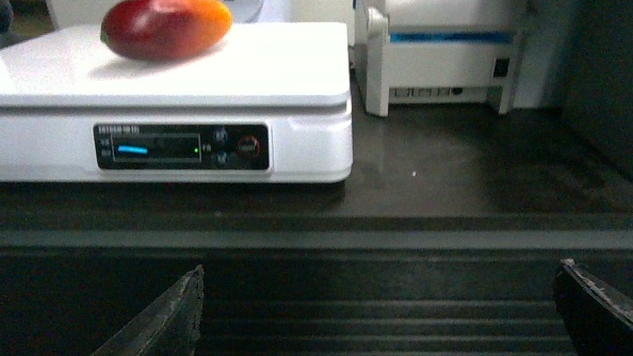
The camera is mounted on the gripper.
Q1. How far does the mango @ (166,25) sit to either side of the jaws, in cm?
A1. 15.1cm left

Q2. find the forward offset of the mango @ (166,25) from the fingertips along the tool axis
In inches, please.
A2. 11.6in

